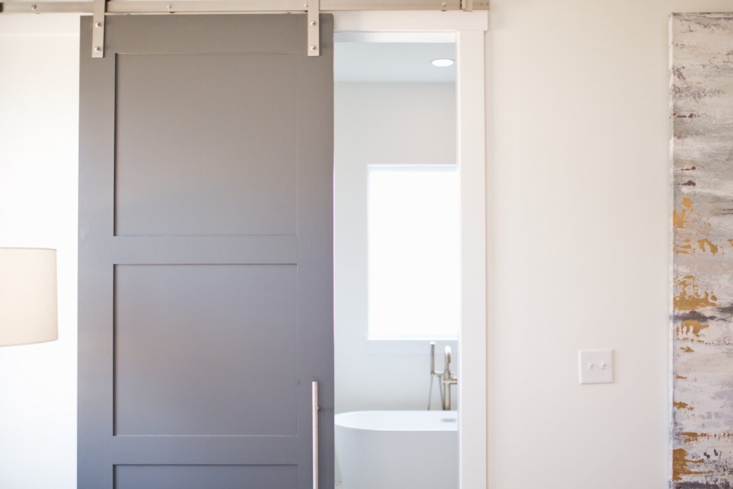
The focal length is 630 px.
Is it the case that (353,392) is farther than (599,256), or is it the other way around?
(353,392)

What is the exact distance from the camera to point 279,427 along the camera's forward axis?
202 cm

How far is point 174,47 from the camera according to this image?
2097 mm

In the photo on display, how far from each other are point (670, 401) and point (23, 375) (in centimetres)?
214

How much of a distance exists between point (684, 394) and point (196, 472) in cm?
160

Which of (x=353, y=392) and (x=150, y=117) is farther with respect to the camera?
(x=353, y=392)

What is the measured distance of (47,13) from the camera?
2117 mm

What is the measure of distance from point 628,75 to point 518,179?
1.67 ft

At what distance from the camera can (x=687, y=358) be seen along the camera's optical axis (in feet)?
6.67

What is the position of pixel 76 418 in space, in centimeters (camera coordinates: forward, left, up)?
(208, 97, -58)

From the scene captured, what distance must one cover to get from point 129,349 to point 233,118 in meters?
0.83

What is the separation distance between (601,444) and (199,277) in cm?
143

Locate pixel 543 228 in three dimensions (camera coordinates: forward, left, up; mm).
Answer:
(2100, -589, 52)

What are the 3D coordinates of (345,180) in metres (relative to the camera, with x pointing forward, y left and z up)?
(4.26, 0.14, 0.43)

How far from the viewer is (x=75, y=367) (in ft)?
6.86

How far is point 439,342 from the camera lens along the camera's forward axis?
4237mm

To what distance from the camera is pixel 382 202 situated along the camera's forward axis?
14.5ft

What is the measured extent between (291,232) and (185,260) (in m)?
0.35

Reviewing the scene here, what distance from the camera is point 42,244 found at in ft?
6.90

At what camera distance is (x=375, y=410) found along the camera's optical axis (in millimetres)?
4140

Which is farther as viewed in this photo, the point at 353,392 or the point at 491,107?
the point at 353,392
